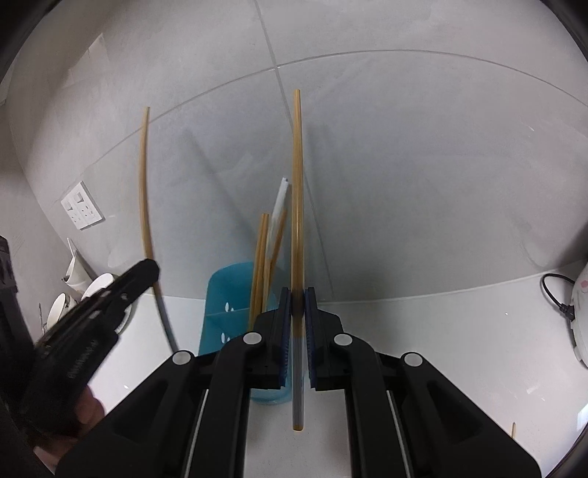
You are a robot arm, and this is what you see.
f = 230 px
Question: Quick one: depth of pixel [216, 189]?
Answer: Approximately 23.6 cm

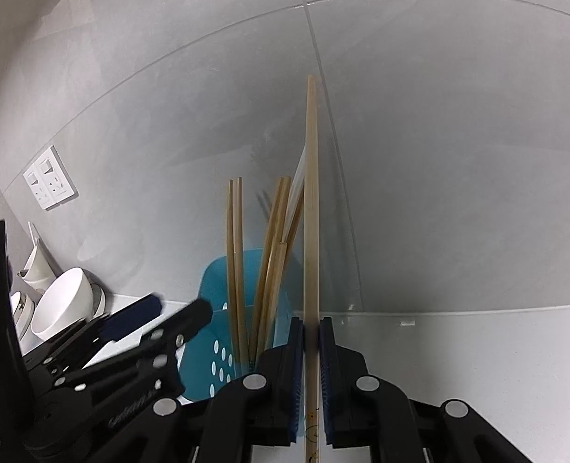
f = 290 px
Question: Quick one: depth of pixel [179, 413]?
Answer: Approximately 6.1 cm

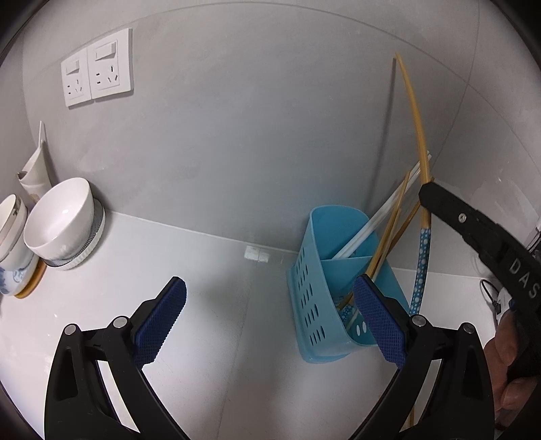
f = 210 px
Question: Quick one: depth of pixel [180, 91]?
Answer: Approximately 17.8 cm

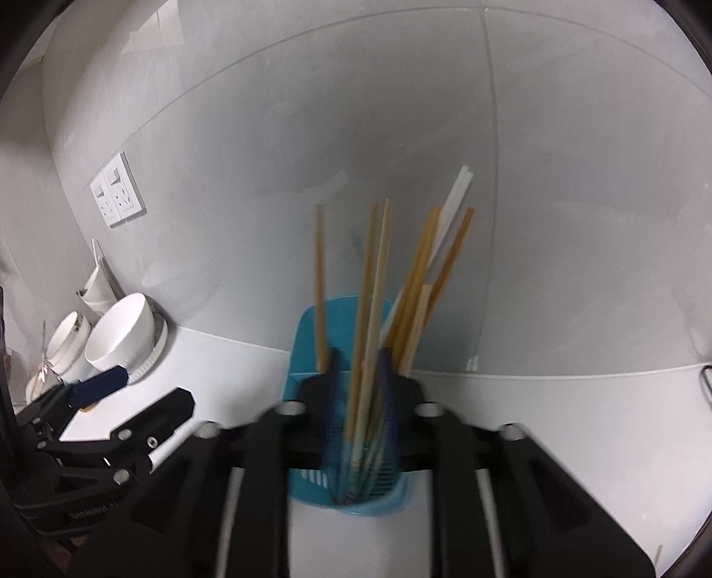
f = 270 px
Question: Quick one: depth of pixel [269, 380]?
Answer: Approximately 32.8 cm

